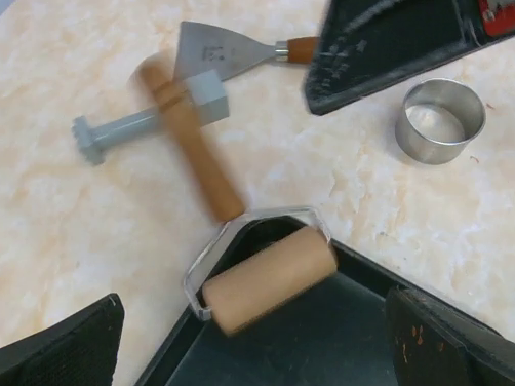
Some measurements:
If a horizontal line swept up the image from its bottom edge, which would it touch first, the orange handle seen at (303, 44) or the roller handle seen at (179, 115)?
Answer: The roller handle
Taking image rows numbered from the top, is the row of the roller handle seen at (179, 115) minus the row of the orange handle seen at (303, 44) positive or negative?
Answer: Positive
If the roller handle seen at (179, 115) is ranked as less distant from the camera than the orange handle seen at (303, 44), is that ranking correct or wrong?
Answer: Correct
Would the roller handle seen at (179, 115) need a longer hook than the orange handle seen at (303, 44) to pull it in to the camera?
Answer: No
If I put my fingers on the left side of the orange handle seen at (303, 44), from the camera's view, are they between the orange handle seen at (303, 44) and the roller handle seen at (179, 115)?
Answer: Yes
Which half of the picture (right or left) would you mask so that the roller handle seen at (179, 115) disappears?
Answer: Left
